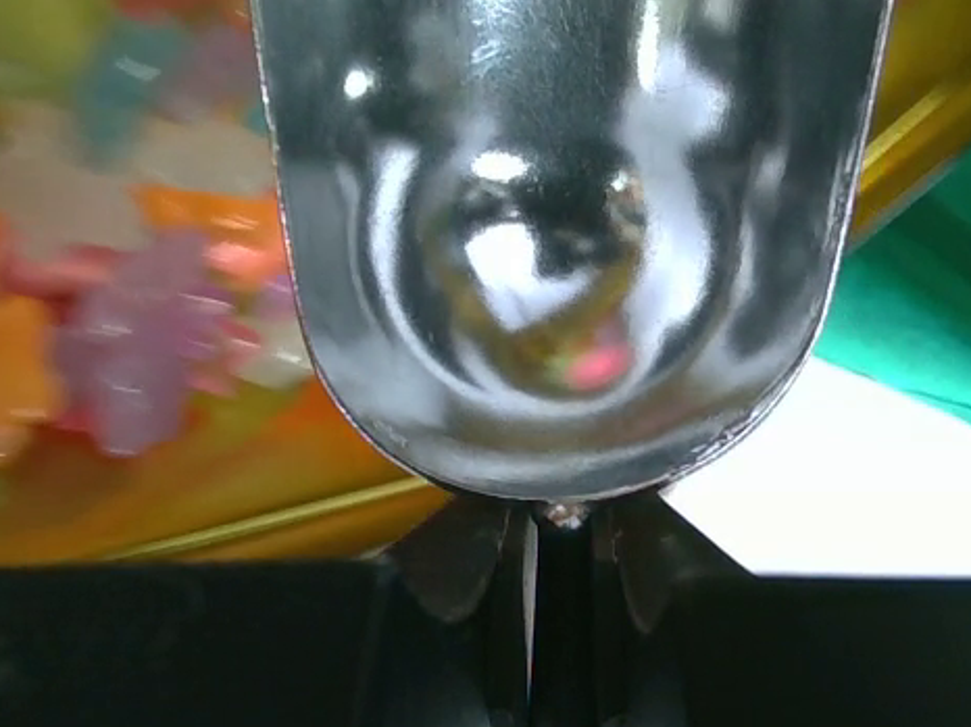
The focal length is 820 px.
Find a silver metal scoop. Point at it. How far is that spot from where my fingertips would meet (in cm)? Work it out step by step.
Where the fingertips would meet: at (565, 439), depth ≈ 14.9 cm
Silver metal scoop: at (569, 71), depth ≈ 7.7 cm
Ahead = object depth − fingertip depth = 7.7 − 14.9 = -7.2 cm
Right of the fingertips ≈ 0.2 cm
Down from the fingertips ≈ -4.3 cm
Distance = √(ahead² + right² + down²) = √((-7.2)² + 0.2² + (-4.3)²) = 8.4 cm
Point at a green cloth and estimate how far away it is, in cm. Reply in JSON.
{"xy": [944, 315], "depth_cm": 28.7}
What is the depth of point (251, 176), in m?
0.14
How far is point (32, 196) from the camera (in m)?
0.12
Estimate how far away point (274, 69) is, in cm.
8.0
